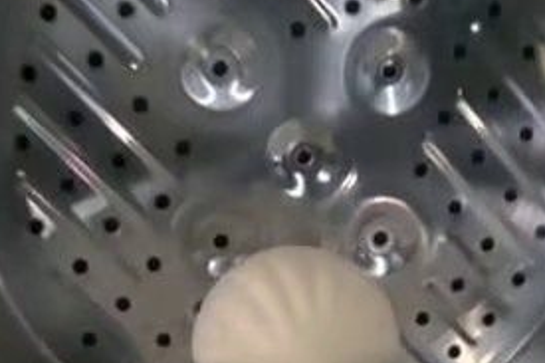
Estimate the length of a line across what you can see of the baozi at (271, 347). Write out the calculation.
Actual size ~ 7.6 cm
Opposite edges: (193, 347), (401, 347)
Apparent size = 401 - 193 = 208 px
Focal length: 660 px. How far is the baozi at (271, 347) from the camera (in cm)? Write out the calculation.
Depth = focal length * actual size / apparent size = 660 * 7.6 / 208 = 24.1 cm
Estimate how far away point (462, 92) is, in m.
0.285
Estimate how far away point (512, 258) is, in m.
0.302
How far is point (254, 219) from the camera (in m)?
0.286
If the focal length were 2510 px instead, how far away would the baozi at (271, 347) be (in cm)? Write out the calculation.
Depth = focal length * actual size / apparent size = 2510 * 7.6 / 208 = 91.7 cm
